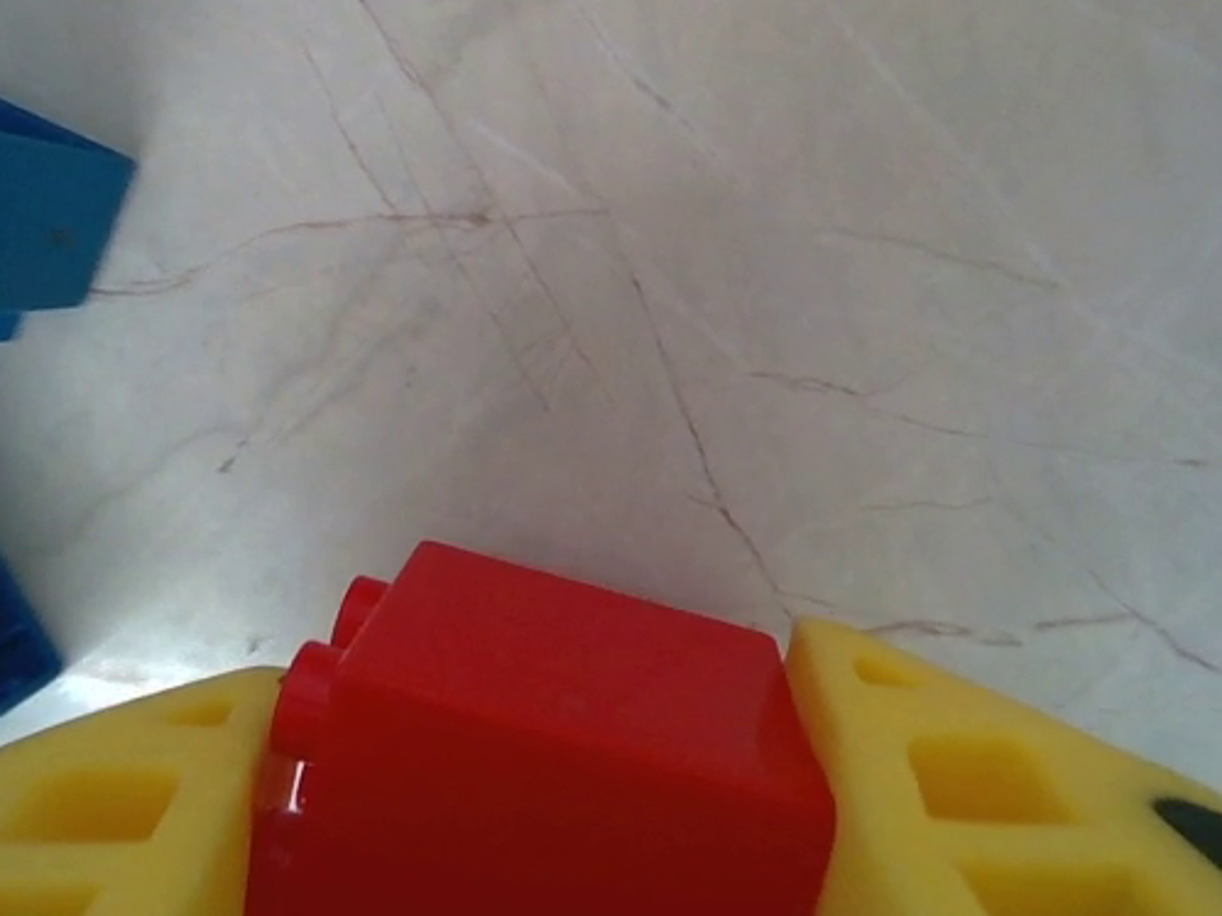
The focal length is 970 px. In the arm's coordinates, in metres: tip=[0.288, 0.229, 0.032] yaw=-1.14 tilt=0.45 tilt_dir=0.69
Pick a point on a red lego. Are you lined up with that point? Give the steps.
Red lego: pixel (552, 743)
Spot straight below the gripper: (520, 701)
Error right in the image ≈ 0.005 m
Error up in the image ≈ 0.006 m, ignoring height (the point only appears below the landing spot because of the viewpoint)
Image right, in the arm's axes = (cos(yaw), sin(yaw)) = (cos(-1.14), sin(-1.14)) = (0.418, -0.909)
Image up, in the arm's axes = (-sin(yaw), cos(yaw)) = (0.909, 0.418)
Move = error right · image right + error up · image up = 0.005 · (0.418, -0.909) + 0.006 · (0.909, 0.418) = (0.008, -0.002) m
New position = tip + move = (0.288, 0.229) + (0.008, -0.002) = (0.296, 0.227) m
Distance to move = √(0.008² + (-0.002)²) = 0.008 m
Lined up (within 0.02 m)? 0.008 < 0.02, so yes
